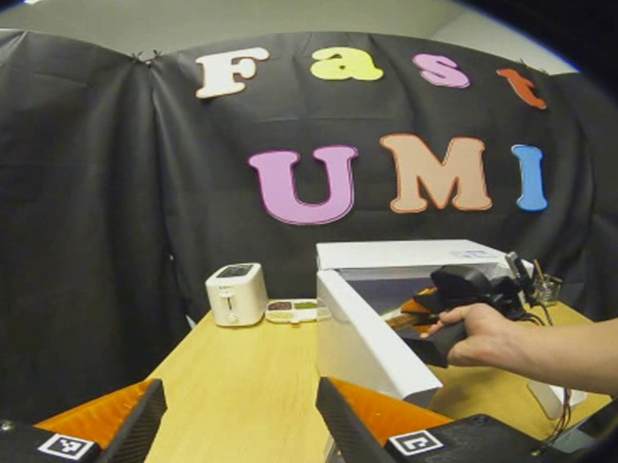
Input: How far away from the viewer does the table located at column 237, row 400 sit in m? Round it.
Output: 0.45
Input: Tell me the distance from the camera to the spot at pixel column 451, row 435. Report lengths in m. Round it.
Output: 0.07
Input: Depth to the spot at pixel column 309, row 166, please. Report lengths in m. Round it.
Output: 0.87
Input: How far is the spot at pixel column 137, row 224 from where the picture was taken in m? Round it.
Output: 0.76
Input: Depth estimate for the spot at pixel column 228, row 112, please. Report lengths in m. Round it.
Output: 0.84
